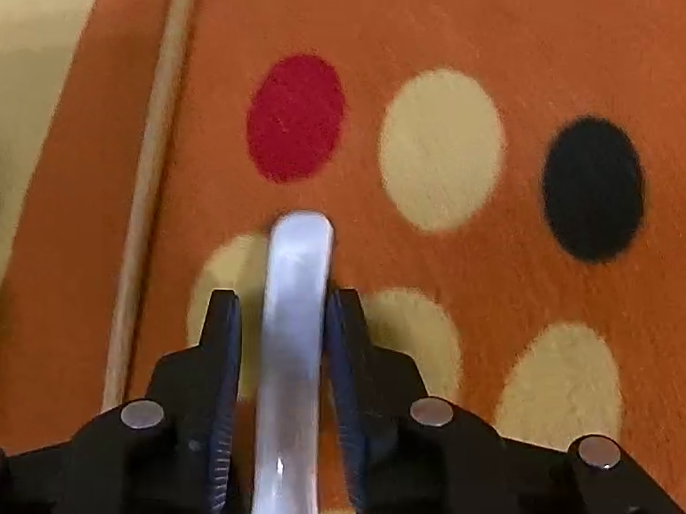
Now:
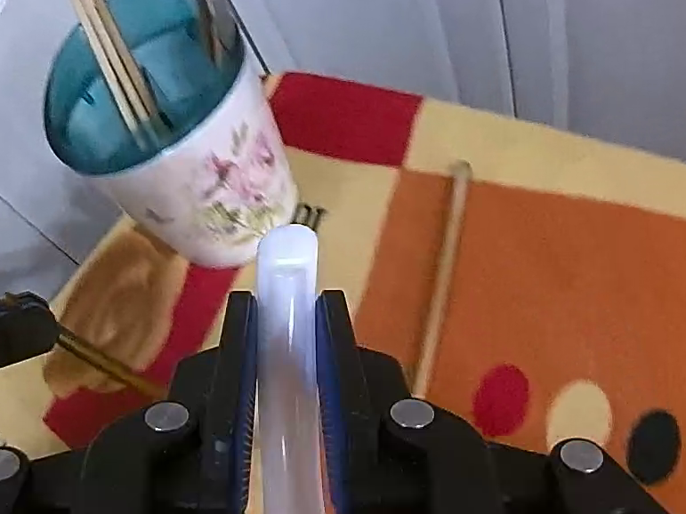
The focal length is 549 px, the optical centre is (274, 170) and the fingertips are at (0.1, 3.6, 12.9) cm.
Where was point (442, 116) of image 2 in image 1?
out of view
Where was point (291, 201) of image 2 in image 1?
out of view
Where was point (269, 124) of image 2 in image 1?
out of view
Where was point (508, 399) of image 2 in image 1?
[308, 106]
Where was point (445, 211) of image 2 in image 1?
out of view
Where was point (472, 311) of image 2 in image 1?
out of view
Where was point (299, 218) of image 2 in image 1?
out of view
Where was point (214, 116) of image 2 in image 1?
out of view
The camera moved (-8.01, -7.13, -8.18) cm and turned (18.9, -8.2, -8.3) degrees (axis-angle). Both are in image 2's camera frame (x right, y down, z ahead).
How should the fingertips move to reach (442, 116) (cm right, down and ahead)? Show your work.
In image 1: out of view, so can't triangulate
Depth ≈ 34.5 cm
Right of the camera ≈ 11.0 cm
Down from the camera ≈ -3.5 cm
Offset = (right, down, depth) - fingertips = (11.0, -3.5, 34.5) - (0.1, 3.6, 12.9) = (10.9, -7.1, 21.6) cm
Would the fingertips close on that exact spot? no
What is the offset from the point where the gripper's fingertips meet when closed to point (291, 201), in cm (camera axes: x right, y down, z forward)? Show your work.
In image 1: out of view, so can't triangulate
Depth ≈ 34.1 cm
Right of the camera = (x - centre x) · depth / focal length = (291 - 274) · 34.1 / 549 = 1.1 cm
Down from the camera = (y - centre y) · depth / focal length = (201 - 170) · 34.1 / 549 = 1.9 cm
Offset = (right, down, depth) - fingertips = (1.1, 1.9, 34.1) - (0.1, 3.6, 12.9) = (1.0, -1.7, 21.2) cm
Would the fingertips close on that exact spot? no
